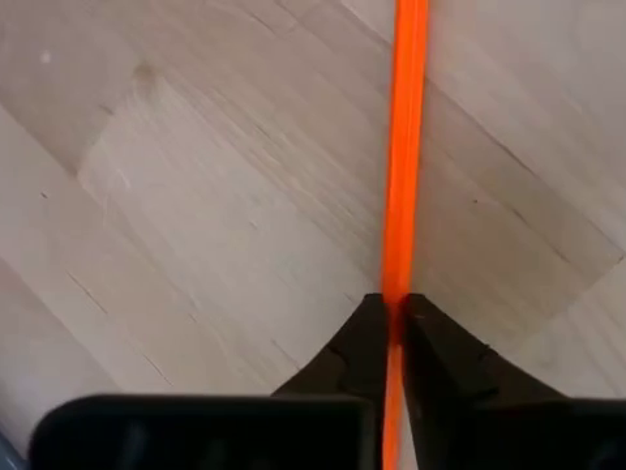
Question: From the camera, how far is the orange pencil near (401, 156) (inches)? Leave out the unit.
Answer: 3.6

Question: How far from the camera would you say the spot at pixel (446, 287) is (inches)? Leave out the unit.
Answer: 3.7

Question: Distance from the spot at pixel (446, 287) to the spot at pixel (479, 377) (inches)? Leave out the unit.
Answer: 1.4

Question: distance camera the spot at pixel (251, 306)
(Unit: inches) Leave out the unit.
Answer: 4.4

